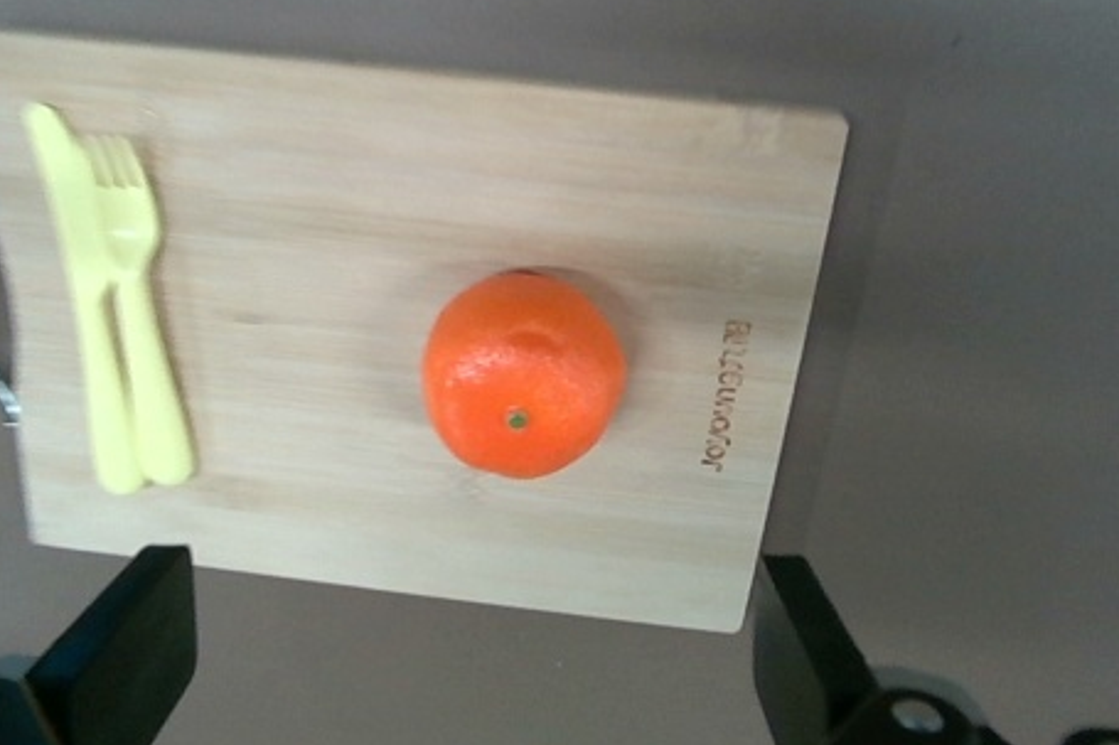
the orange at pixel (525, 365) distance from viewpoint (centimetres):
32.7
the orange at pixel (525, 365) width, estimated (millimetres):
72
